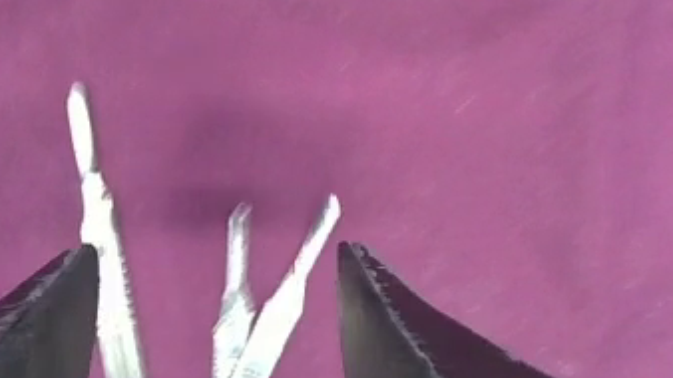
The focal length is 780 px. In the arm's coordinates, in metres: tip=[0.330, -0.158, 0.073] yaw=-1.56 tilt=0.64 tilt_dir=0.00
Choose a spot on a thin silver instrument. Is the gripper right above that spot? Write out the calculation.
Thin silver instrument: pixel (118, 329)
Where the gripper would land: (224, 177)
Offset right in the image: about -0.028 m
Offset up in the image: about -0.044 m
Image right, in the arm's axes = (cos(yaw), sin(yaw)) = (cos(-1.56), sin(-1.56)) = (0.011, -1.000)
Image up, in the arm's axes = (-sin(yaw), cos(yaw)) = (1.000, 0.011)
Move = offset right * image right + offset up * image up = -0.028 * (0.011, -1.000) + (-0.044) * (1.000, 0.011) = (-0.044, 0.028) m
Target = tip + move = (0.330, -0.158) + (-0.044, 0.028) = (0.286, -0.130) m
Length of the move = sqrt((-0.044)^2 + 0.028^2) = 0.052 m
Lined up (within 0.02 m)? 0.052 >= 0.02, so no
